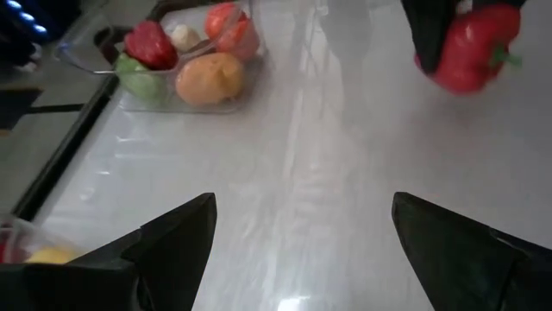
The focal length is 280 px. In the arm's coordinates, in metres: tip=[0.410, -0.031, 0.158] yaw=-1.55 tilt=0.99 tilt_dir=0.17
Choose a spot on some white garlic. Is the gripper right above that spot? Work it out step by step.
White garlic: at (185, 37)
Going straight down, the gripper lands at: (333, 288)
Error right in the image ≈ -0.180 m
Error up in the image ≈ 0.346 m
Image right, in the arm's axes = (cos(yaw), sin(yaw)) = (cos(-1.55), sin(-1.55)) = (0.021, -1.000)
Image up, in the arm's axes = (-sin(yaw), cos(yaw)) = (1.000, 0.021)
Move = error right × image right + error up × image up = -0.180 × (0.021, -1.000) + 0.346 × (1.000, 0.021) = (0.342, 0.187) m
Target = tip + move = (0.410, -0.031) + (0.342, 0.187) = (0.752, 0.156) m
Distance to move = √(0.342² + 0.187²) = 0.390 m
Lined up (within 0.02 m)? 0.390 ≥ 0.02, so no
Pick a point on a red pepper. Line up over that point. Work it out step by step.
Red pepper: at (148, 44)
Going straight down, the gripper lands at: (333, 288)
Error right in the image ≈ -0.226 m
Error up in the image ≈ 0.323 m
Image right, in the arm's axes = (cos(yaw), sin(yaw)) = (cos(-1.55), sin(-1.55)) = (0.021, -1.000)
Image up, in the arm's axes = (-sin(yaw), cos(yaw)) = (1.000, 0.021)
Move = error right × image right + error up × image up = -0.226 × (0.021, -1.000) + 0.323 × (1.000, 0.021) = (0.318, 0.233) m
Target = tip + move = (0.410, -0.031) + (0.318, 0.233) = (0.728, 0.202) m
Distance to move = √(0.318² + 0.233²) = 0.394 m
Lined up to begin with (within 0.02 m)? 0.394 ≥ 0.02, so no
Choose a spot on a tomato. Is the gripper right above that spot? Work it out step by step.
Tomato: at (238, 42)
Going straight down, the gripper lands at: (333, 288)
Error right in the image ≈ -0.085 m
Error up in the image ≈ 0.283 m
Image right, in the arm's axes = (cos(yaw), sin(yaw)) = (cos(-1.55), sin(-1.55)) = (0.021, -1.000)
Image up, in the arm's axes = (-sin(yaw), cos(yaw)) = (1.000, 0.021)
Move = error right × image right + error up × image up = -0.085 × (0.021, -1.000) + 0.283 × (1.000, 0.021) = (0.281, 0.091) m
Target = tip + move = (0.410, -0.031) + (0.281, 0.091) = (0.691, 0.060) m
Distance to move = √(0.281² + 0.091²) = 0.295 m
Lined up (within 0.02 m)? 0.295 ≥ 0.02, so no
